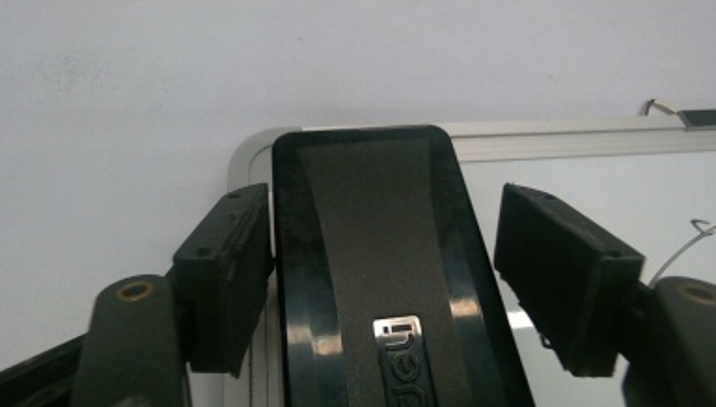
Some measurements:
Query: I'd like to know the distance between the black eraser near (368, 264) and the point at (161, 58).
Result: 14.6 centimeters
Query: Could you estimate how far the black eraser near (368, 264) is from the camera?
Result: 8.0 centimeters
Query: I'm wondering how far the point at (176, 206) is from the point at (640, 157).
Result: 17.1 centimeters
Query: Which of the point at (601, 279) and the point at (161, 58) is the camera farther from?
Result: the point at (161, 58)
Query: Tell which is farther away: the point at (176, 206) or the point at (40, 40).
Result: the point at (40, 40)
Query: Determine the distance from the point at (584, 372) to the point at (239, 90).
Result: 15.0 centimeters
Query: What depth would a depth sensor at the camera report for the point at (239, 90)?
Result: 16.6 centimeters
Query: Distance from the point at (601, 279) to the point at (40, 40)?
Result: 22.0 centimeters
